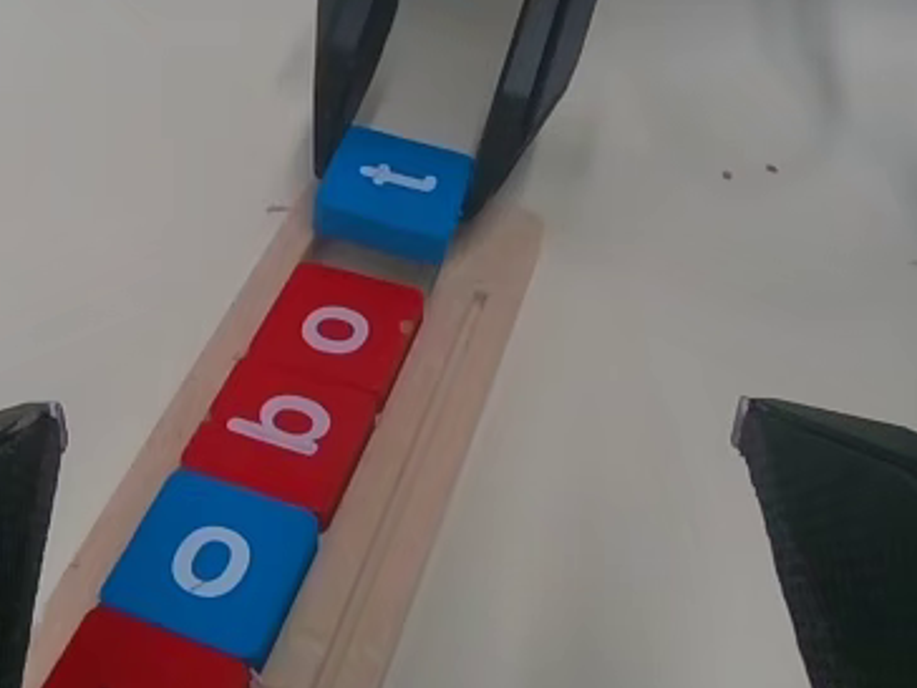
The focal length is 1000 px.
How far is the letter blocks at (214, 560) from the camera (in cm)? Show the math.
Physical size ≈ 3.0 cm
Endpoints: (139, 528), (292, 594)
Size in the image = √((292 - 139)² + (594 - 528)²) = 167 px
Depth = focal length × physical size / size in the image = 1000 × 3.0 / 167 = 18.0 cm
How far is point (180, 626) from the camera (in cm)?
16.7
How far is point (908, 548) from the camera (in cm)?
7.5
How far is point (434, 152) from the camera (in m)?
0.231
